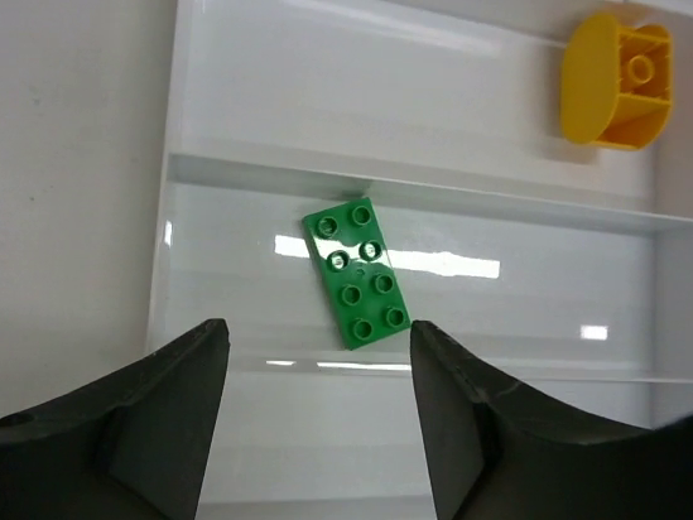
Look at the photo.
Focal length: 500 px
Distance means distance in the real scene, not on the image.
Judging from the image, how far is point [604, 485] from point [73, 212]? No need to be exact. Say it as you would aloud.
Twenty-one centimetres.

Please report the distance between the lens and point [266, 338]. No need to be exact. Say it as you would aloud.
Twenty-two centimetres.

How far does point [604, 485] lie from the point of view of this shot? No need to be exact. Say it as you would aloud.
Five centimetres.

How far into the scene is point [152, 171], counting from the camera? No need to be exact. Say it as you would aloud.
Twenty-one centimetres.

